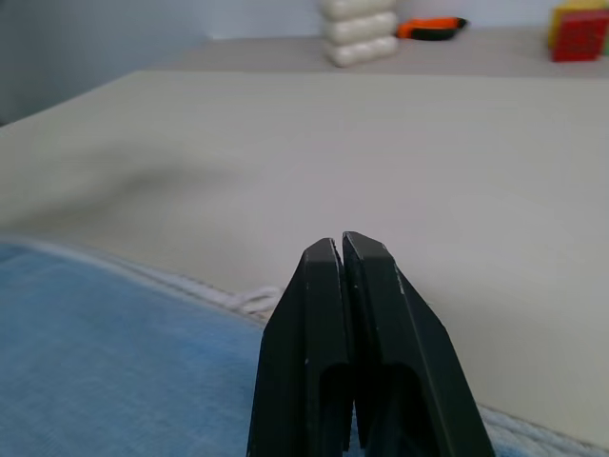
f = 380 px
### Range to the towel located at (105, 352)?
roughly 17.2 cm

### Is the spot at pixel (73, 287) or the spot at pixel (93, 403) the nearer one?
the spot at pixel (93, 403)

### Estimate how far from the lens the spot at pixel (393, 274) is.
roughly 7.1 cm

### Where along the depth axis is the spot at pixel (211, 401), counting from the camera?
roughly 14.3 cm

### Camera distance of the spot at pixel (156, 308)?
roughly 19.0 cm

